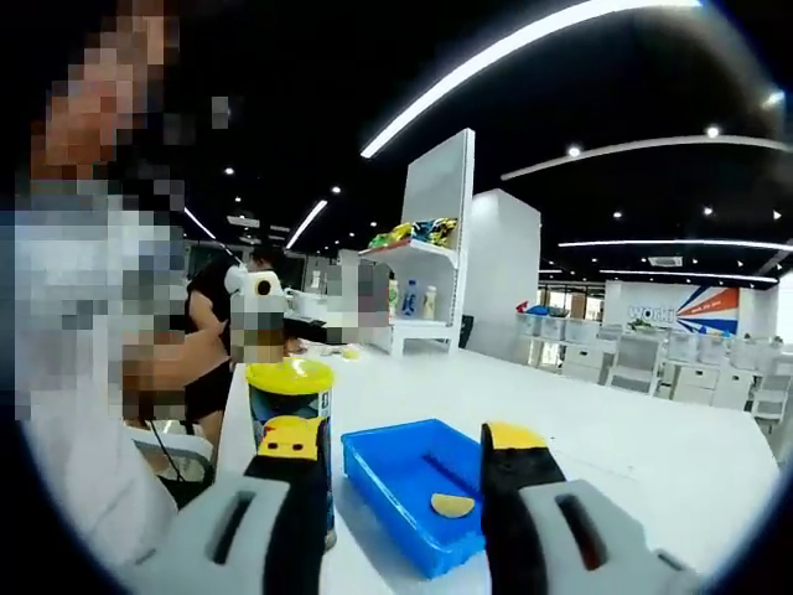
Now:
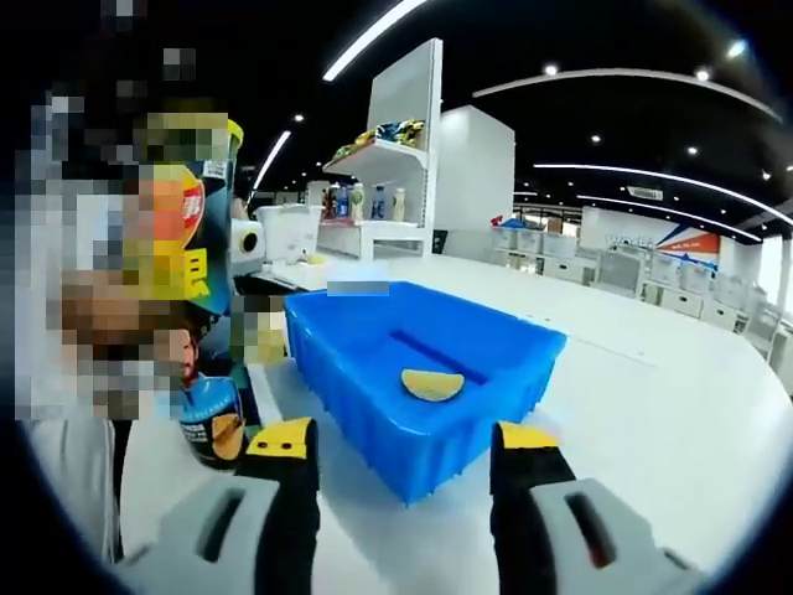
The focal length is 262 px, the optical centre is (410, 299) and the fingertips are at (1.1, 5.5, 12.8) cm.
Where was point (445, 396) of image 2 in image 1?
[461, 513]
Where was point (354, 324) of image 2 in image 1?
[395, 450]
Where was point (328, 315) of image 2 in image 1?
[375, 446]
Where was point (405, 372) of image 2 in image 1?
[433, 496]
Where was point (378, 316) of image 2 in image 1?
[413, 444]
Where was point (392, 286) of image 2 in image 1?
[424, 425]
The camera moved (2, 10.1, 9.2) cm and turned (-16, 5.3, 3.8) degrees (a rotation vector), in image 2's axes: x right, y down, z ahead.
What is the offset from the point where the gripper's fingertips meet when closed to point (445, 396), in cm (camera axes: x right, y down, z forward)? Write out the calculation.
Match in image 1: (461, 513)
Lens distortion: too large to triangulate
Depth by eye ~ 21.6 cm
Right of the camera ~ 3.1 cm
Down from the camera ~ 8.4 cm
Offset = (right, down, depth) - fingertips = (3.1, 8.4, 21.6) - (1.1, 5.5, 12.8) = (2.0, 2.9, 8.8) cm
Would the fingertips close on that exact spot? no
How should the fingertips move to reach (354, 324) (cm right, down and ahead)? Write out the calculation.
Match in image 1: (395, 450)
Lens distortion: too large to triangulate
Depth by eye ~ 30.8 cm
Right of the camera = (x - centre x) * depth / focal length = (354 - 410) * 30.8 / 262 = -6.6 cm
Down from the camera = (y - centre y) * depth / focal length = (324 - 299) * 30.8 / 262 = 2.9 cm
Offset = (right, down, depth) - fingertips = (-6.6, 2.9, 30.8) - (1.1, 5.5, 12.8) = (-7.7, -2.6, 18.0) cm
Would the fingertips close on that exact spot? no
